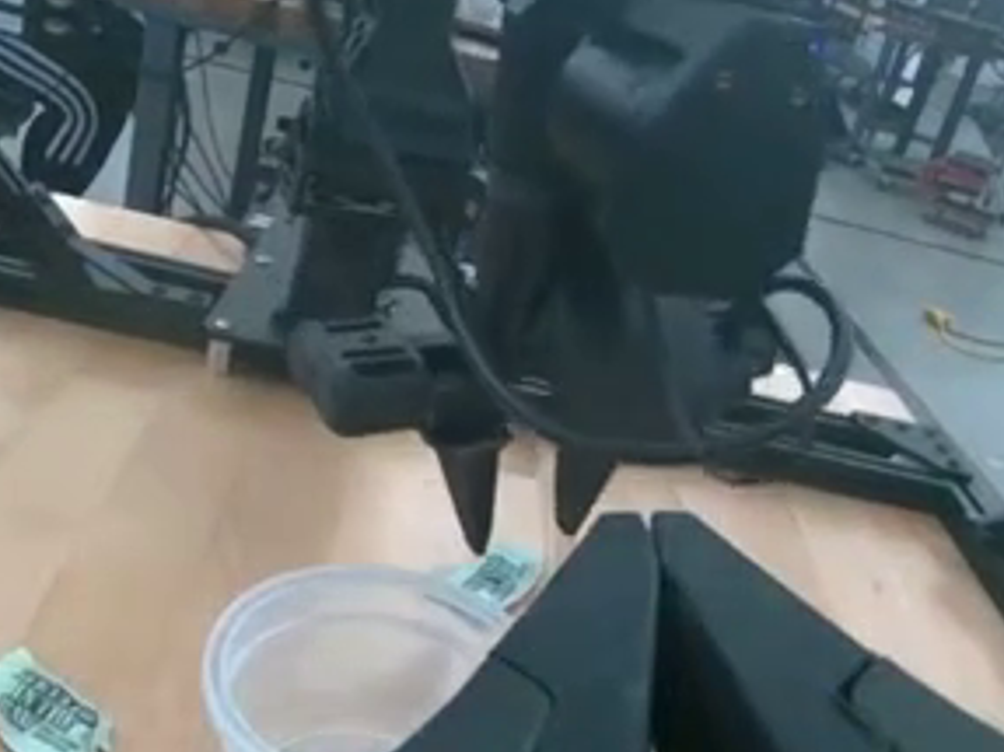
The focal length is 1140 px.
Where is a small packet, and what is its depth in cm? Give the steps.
Position in the image: (57, 736)
Edge pixels: (5, 743), (64, 683)
Apparent size = sqrt((64 - 5)^2 + (743 - 683)^2) = 84 px
Physical size: about 2.5 cm
Depth = focal length * physical size / apparent size = 1140 * 2.5 / 84 = 33.9 cm
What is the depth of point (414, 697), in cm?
38.4
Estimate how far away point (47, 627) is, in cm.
39.2
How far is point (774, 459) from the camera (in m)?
0.65
